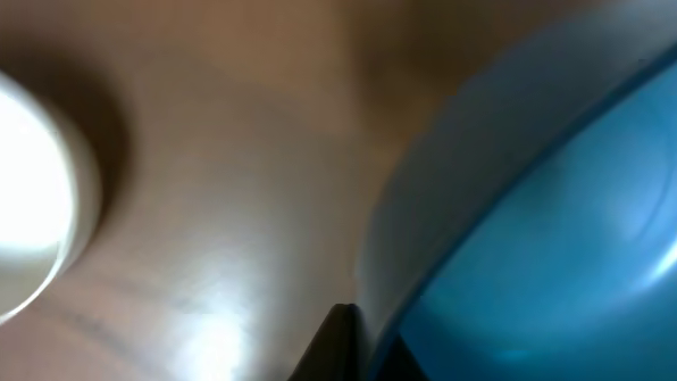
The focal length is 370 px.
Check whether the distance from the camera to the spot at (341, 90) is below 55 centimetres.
yep

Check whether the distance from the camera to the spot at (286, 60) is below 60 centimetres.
yep

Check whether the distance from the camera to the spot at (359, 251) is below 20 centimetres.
nope

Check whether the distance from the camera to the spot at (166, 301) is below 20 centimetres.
nope

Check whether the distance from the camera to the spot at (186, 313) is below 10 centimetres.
nope

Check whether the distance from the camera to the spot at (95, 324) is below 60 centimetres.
yep

